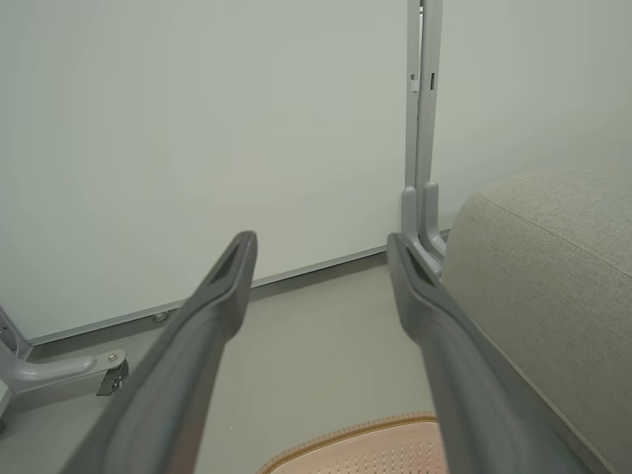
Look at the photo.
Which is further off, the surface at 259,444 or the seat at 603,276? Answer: surface at 259,444
